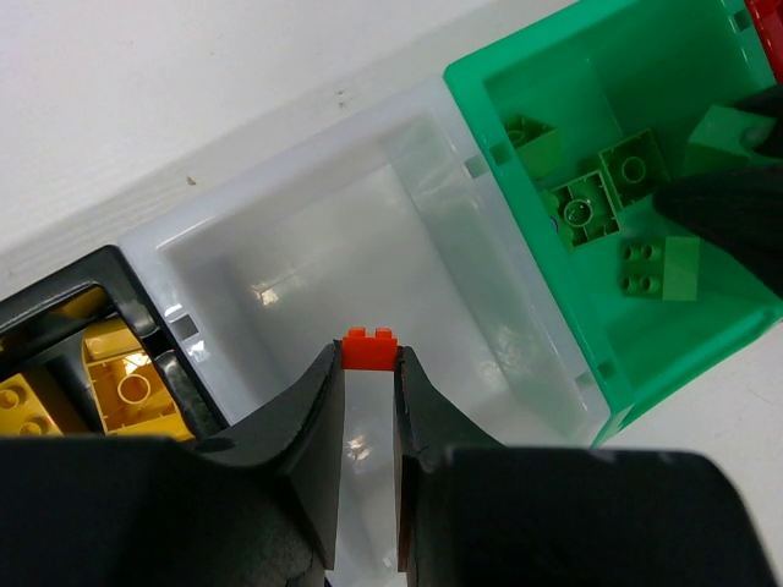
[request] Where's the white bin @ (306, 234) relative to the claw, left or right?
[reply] From what I can see, left.
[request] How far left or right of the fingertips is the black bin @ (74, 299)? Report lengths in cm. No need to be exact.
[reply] 10 centimeters to the left.
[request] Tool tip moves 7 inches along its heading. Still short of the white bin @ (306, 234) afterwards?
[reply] nope
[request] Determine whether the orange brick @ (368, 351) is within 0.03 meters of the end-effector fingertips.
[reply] yep
